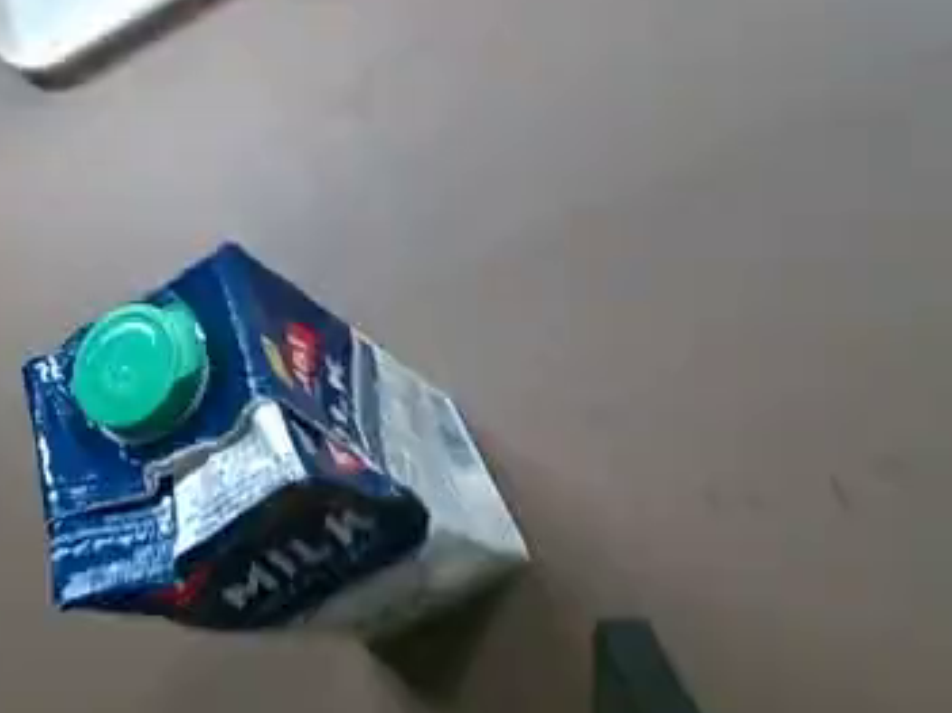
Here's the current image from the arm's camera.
What do the fingertips have to move, sideways, up/down and forward/back, to reach the milk carton near (250, 464) (mm)?
13 millimetres to the left, 2 millimetres up, 74 millimetres forward
